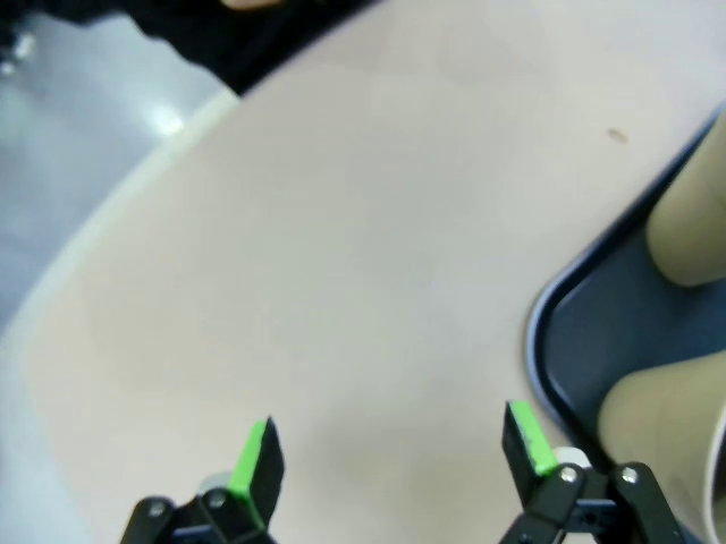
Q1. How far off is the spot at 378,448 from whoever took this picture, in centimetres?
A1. 26.0 cm

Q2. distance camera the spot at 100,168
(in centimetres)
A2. 140.8 cm

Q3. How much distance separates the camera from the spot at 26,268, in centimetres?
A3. 138.1 cm

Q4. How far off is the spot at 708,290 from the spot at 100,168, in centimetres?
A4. 182.9 cm

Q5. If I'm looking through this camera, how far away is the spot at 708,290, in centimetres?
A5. 21.9 cm

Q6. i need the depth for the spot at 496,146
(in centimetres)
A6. 27.8 cm

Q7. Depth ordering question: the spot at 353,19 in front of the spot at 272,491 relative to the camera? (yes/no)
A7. no

